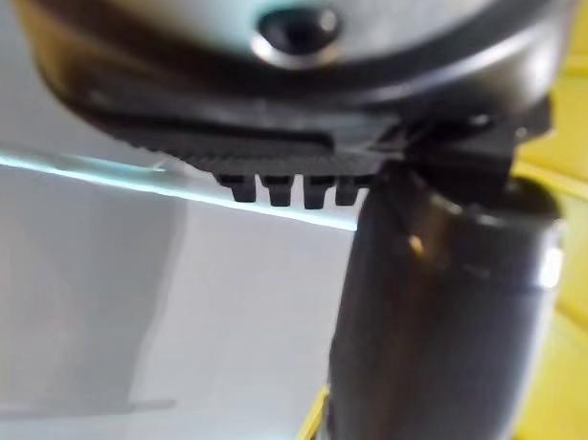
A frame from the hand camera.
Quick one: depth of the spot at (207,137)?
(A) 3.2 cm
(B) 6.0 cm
(B) 6.0 cm
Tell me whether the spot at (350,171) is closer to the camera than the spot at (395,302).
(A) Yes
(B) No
(B) No
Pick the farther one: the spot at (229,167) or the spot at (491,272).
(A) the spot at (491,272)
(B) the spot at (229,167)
(B) the spot at (229,167)
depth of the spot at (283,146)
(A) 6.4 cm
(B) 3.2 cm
(A) 6.4 cm
